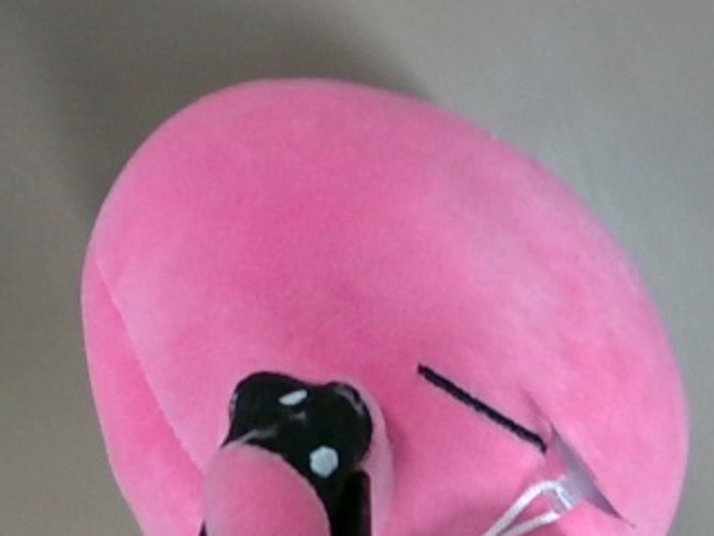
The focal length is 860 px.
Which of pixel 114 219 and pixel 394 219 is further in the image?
pixel 114 219

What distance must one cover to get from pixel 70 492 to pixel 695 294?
1.044ft

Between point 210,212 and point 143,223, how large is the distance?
0.069ft

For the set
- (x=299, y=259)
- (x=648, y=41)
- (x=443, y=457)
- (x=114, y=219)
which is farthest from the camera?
(x=648, y=41)

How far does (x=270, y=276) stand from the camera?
0.192 metres

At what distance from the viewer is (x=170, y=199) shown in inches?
8.41

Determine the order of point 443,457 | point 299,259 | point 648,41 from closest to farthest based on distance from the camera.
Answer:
point 443,457
point 299,259
point 648,41

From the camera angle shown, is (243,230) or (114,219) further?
(114,219)

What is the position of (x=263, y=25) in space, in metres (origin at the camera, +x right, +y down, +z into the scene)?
(-0.042, -0.110, 0.384)

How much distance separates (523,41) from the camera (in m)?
0.380

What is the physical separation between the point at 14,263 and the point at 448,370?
0.296m

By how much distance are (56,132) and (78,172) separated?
0.84 inches

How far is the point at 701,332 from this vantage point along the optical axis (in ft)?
1.326

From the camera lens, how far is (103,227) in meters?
0.225

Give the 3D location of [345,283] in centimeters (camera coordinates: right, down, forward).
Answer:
(-0.2, 0.3, 19.1)

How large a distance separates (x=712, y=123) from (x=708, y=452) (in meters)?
0.156

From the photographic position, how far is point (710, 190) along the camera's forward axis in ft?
1.280

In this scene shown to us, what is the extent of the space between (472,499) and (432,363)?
0.028m

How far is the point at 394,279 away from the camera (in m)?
0.191

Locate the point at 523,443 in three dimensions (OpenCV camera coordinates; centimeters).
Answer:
(3.4, 3.6, 17.9)

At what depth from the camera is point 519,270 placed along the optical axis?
0.199m

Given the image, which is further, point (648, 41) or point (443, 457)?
point (648, 41)

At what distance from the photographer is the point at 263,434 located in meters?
0.141
